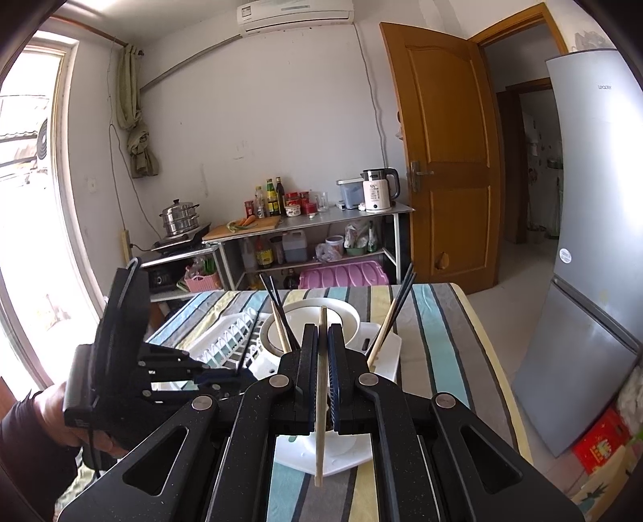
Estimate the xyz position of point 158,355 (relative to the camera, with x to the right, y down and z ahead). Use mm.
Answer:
(-153, 82, 188)

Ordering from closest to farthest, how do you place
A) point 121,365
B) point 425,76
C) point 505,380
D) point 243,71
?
point 121,365 < point 505,380 < point 425,76 < point 243,71

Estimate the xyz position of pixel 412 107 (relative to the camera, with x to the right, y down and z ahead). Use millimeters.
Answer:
(538, -947, 1142)

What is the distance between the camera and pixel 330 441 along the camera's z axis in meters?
0.216

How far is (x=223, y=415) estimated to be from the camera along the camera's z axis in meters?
0.067

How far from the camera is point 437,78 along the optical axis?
105.8 cm

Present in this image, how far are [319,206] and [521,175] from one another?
2.572m

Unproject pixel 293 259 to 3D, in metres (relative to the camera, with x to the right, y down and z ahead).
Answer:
(-0.181, -0.067, 1.685)

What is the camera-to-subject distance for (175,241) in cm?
131.5

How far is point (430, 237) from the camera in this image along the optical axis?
146.6 centimetres

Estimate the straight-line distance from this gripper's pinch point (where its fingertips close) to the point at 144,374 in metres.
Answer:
0.156

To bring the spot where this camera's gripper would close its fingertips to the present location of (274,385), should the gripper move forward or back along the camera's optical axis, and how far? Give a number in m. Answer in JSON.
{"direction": "back", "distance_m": 0.054}

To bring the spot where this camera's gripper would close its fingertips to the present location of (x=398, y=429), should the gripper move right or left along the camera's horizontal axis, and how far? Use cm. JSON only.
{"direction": "right", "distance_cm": 2.0}

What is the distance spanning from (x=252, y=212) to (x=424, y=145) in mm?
1212

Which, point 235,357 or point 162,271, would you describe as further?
point 162,271

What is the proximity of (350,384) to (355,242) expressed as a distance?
1.625m

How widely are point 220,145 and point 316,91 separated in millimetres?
775

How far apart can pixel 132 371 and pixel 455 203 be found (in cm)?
168.7

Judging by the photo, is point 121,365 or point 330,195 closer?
point 121,365

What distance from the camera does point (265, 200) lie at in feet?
5.379

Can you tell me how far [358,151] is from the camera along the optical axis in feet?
5.163

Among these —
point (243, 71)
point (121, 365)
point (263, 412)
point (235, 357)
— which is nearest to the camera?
point (263, 412)

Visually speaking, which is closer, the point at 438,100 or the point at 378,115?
the point at 438,100

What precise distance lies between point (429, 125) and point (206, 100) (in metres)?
1.538

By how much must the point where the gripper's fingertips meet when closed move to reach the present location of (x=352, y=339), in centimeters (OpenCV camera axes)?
(4.3, 6.0, 19.8)

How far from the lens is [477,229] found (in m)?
1.466

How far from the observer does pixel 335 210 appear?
5.109ft
